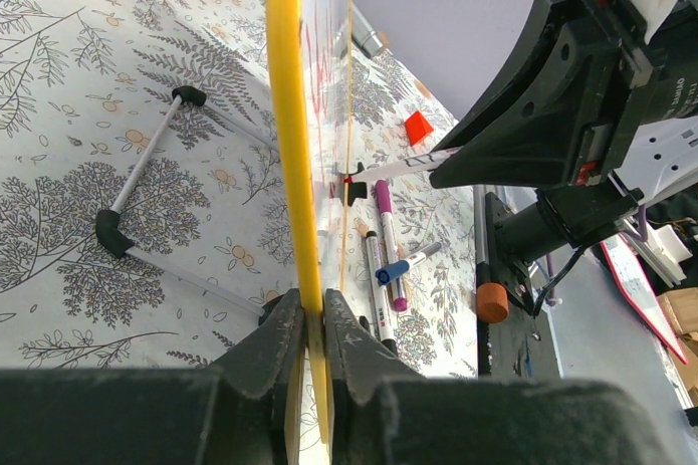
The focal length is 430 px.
### How far is the marker at (393, 270) in front of your fingers, counting only the gripper's forward direction?
1) 118 millimetres
2) 232 millimetres
1) 118 millimetres

### For the next grasp on the marker at (393, 270), shift left or shift right?
1) left
2) right
2) right

